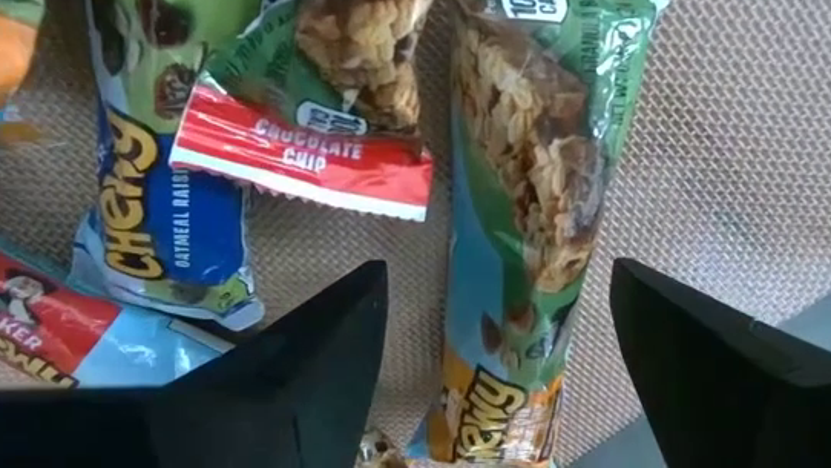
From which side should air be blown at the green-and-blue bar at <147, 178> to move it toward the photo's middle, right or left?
left
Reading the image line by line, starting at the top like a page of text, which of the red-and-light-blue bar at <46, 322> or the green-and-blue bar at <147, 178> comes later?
the red-and-light-blue bar
